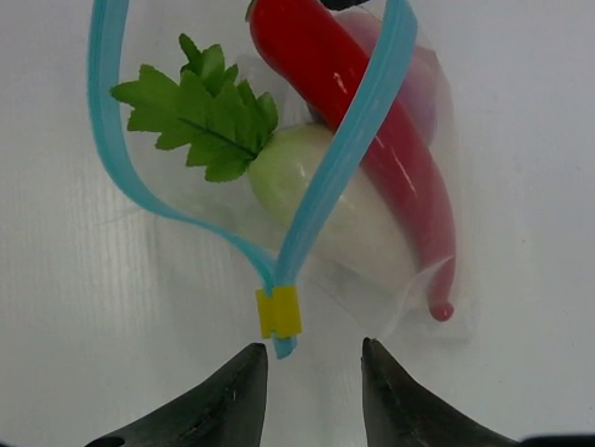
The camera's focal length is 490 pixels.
**Question:** With the green stem at (x=247, y=152) as the destination, does the light-blue zipper at (x=392, y=55) travel closer to the camera or farther from the camera?
**Answer:** farther

**Question:** Does the distance from the fingertips to the red chili at (x=299, y=37), in a straight line, come to at most 10 inches? Reply YES or NO.
**Answer:** YES

**Question:** Looking at this shot, is the light-blue zipper at (x=392, y=55) on the left side of the fingertips? Reply YES or NO.
**Answer:** NO

**Question:** Seen from the wrist camera, is moving the light-blue zipper at (x=392, y=55) toward the green stem at (x=247, y=152) a move to the right or to the left?
**Answer:** left

**Question:** To get the red chili at (x=299, y=37) to the green stem at (x=247, y=152), which way does it have to go in the frame: down or up?
**Answer:** down

